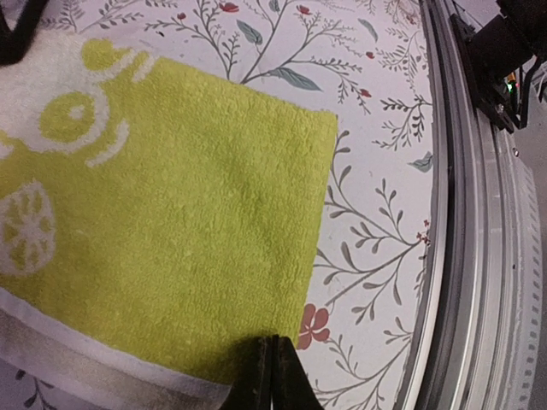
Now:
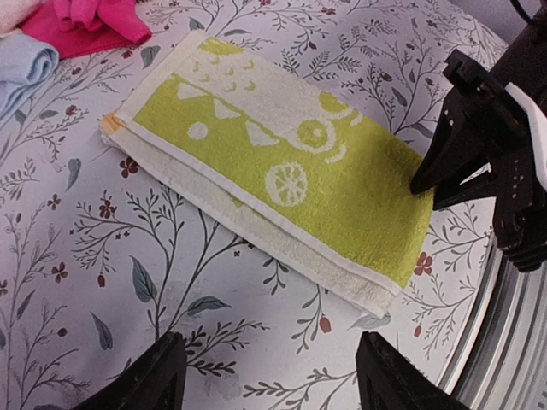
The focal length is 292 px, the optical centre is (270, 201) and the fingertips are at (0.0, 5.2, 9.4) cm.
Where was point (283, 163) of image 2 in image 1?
[17, 188]
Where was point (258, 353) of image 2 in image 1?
out of view
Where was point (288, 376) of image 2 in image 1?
out of view
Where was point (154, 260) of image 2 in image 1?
out of view
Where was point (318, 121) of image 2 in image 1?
[79, 93]
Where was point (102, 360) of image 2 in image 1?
out of view
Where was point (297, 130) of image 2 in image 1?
[40, 116]
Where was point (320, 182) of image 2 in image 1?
[77, 211]
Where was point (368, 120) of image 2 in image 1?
[168, 64]
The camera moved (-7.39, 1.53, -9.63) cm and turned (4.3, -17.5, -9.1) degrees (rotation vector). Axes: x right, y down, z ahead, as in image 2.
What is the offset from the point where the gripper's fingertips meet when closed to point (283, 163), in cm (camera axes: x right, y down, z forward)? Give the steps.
In image 1: (17, 188)
Lens distortion: too large to triangulate
Depth ≈ 19.6 cm
Right of the camera = (x − centre x) × depth ÷ focal length = (283 − 270) × 19.6 ÷ 292 = 0.9 cm
Down from the camera = (y − centre y) × depth ÷ focal length = (163 − 201) × 19.6 ÷ 292 = -2.6 cm
Offset = (right, down, depth) − fingertips = (0.9, -2.6, 19.6) − (0.0, 5.2, 9.4) = (0.9, -7.8, 10.2) cm
Would the fingertips close on that exact spot? no
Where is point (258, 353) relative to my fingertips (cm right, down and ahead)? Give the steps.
In image 1: out of view, so can't triangulate
Depth ≈ 16.1 cm
Right of the camera ≈ -0.7 cm
Down from the camera ≈ 9.3 cm
Offset = (right, down, depth) − fingertips = (-0.7, 9.3, 16.1) − (0.0, 5.2, 9.4) = (-0.7, 4.1, 6.7) cm
Would the fingertips close on that exact spot? no
